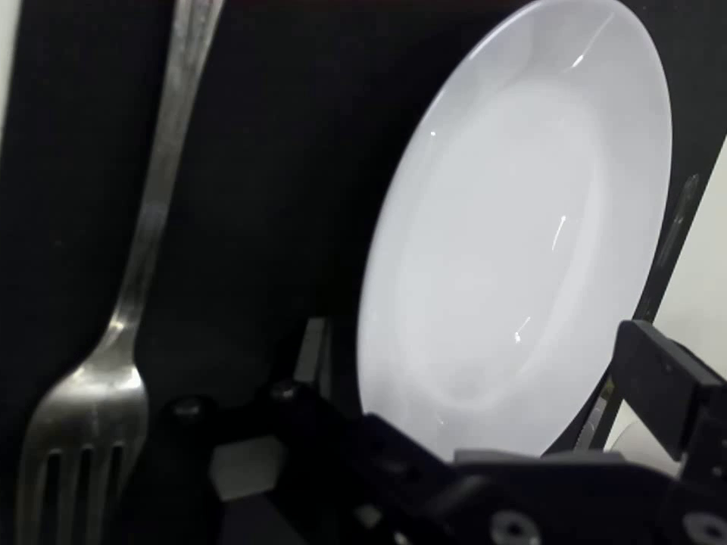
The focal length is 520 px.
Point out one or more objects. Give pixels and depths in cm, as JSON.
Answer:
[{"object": "small white plate", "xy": [497, 242], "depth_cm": 19.4}]

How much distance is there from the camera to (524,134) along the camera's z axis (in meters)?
0.18

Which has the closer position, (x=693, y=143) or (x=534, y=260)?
(x=534, y=260)

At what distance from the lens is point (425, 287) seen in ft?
0.57

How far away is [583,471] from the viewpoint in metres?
0.09

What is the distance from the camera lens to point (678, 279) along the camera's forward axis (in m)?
0.36

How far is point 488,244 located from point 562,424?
11.4 centimetres

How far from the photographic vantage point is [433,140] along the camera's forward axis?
0.477 feet

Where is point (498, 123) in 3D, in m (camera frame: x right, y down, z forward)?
(0.045, -0.050, 0.173)

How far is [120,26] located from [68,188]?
33mm

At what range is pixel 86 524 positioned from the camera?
125 millimetres

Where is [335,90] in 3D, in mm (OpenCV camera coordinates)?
(-7, -47, 134)

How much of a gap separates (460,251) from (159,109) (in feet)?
0.36

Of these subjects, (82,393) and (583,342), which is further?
(583,342)

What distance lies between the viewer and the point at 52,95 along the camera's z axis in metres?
0.10

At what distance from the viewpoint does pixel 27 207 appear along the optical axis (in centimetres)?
10.1

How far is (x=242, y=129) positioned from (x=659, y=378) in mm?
123
